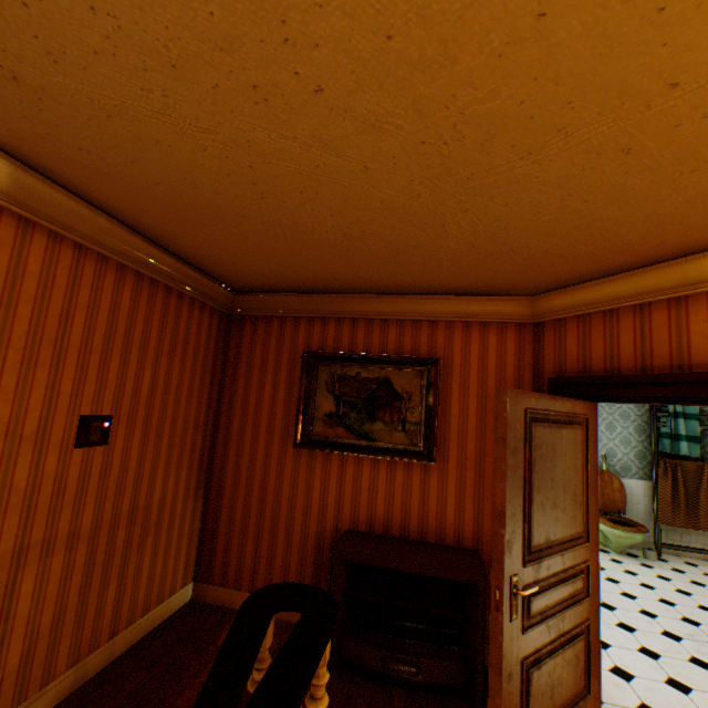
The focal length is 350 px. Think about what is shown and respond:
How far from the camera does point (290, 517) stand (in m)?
3.52

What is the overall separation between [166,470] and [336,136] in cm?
304

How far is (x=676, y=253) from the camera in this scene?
2.28m

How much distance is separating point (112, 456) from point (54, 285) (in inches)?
49.6

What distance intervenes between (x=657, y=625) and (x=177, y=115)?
605 cm

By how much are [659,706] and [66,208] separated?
17.8 ft

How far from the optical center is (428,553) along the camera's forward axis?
2.95m

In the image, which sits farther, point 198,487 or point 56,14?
point 198,487

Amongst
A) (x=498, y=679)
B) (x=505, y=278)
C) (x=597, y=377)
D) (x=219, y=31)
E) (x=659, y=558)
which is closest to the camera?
(x=219, y=31)

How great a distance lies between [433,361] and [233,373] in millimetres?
2143

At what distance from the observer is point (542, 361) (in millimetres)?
3201

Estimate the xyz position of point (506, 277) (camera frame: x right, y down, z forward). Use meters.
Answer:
(1.24, -0.63, 2.89)

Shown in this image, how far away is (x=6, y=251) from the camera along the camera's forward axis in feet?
6.29

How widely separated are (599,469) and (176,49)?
7918 millimetres

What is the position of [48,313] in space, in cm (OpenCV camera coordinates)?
(-185, -24, 214)

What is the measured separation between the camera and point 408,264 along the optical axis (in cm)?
280

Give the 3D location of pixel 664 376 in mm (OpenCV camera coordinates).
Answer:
(1981, 145, 2260)

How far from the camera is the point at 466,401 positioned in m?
3.35

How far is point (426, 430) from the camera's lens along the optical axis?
3.35 meters

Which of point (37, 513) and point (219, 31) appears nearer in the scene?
point (219, 31)

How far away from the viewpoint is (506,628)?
196 centimetres

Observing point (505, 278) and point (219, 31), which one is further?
point (505, 278)

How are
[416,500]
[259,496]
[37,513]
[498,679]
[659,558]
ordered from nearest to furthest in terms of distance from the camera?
[498,679], [37,513], [416,500], [259,496], [659,558]
